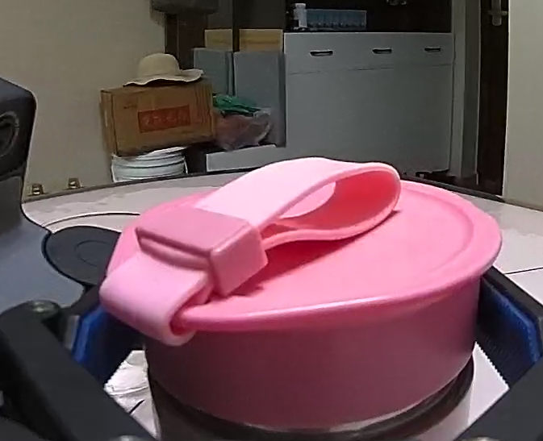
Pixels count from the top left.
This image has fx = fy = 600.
farther one between point x=397, y=280 and point x=497, y=110 = point x=497, y=110
camera-to-point x=334, y=341 distance (meters) = 0.1
distance from point x=156, y=165 to point x=334, y=6 (meters) = 1.2
sensor-to-point x=156, y=165 distance (meters) = 2.2
